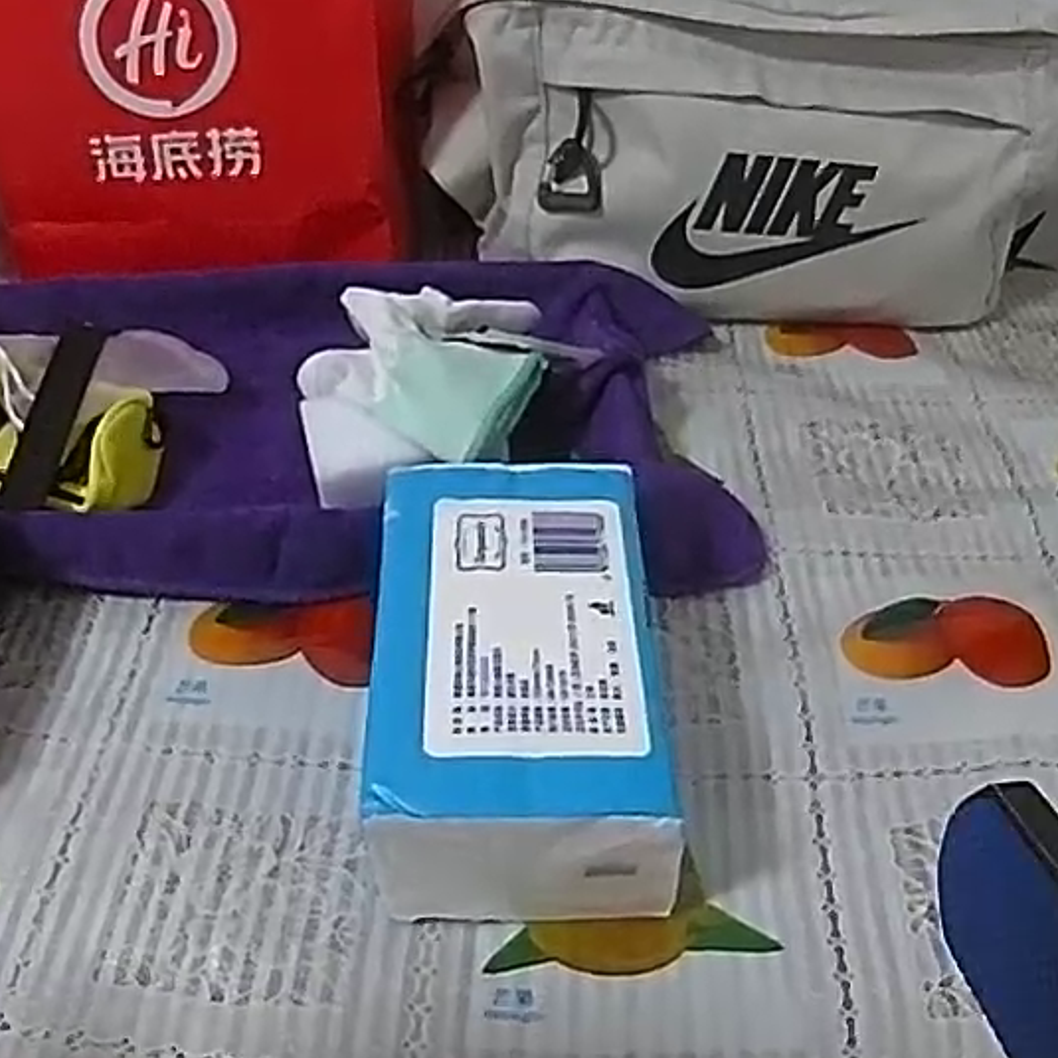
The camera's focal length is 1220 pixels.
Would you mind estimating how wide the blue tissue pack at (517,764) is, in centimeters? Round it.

My estimate is 9 centimeters.

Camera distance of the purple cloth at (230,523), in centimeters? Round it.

Around 45 centimeters.

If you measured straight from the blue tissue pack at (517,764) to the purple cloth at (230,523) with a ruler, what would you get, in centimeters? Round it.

17 centimeters

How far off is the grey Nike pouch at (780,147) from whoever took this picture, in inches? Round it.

It's about 23 inches away.

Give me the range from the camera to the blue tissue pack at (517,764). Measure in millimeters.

About 328 millimeters from the camera.

